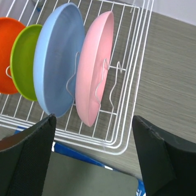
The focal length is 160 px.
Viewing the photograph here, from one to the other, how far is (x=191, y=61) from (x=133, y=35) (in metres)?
0.17

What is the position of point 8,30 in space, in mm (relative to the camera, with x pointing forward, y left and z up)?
(315, 176, 133)

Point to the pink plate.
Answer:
[94, 69]

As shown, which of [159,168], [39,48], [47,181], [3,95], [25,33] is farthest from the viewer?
[3,95]

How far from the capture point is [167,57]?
417 mm

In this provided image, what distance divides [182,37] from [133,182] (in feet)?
1.28

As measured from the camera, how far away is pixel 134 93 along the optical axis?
1.282 ft

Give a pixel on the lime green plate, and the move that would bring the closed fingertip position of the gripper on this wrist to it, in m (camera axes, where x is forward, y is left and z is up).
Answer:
[23, 61], offset (0.140, 0.132, 0.084)

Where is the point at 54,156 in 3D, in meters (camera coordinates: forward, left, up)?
(0.340, 0.092, -0.124)

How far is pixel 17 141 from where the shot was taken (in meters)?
0.08

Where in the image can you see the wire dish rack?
(136,87)

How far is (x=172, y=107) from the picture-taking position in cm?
38.5

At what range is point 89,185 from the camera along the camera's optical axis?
32.8 centimetres

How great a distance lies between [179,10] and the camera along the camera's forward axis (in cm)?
42.3

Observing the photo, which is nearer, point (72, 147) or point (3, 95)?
point (72, 147)

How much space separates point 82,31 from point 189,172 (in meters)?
0.34

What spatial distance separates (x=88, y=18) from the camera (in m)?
0.44

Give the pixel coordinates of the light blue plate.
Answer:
[56,57]

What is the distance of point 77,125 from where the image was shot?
0.37 meters

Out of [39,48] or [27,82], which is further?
[27,82]

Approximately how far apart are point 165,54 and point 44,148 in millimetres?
405
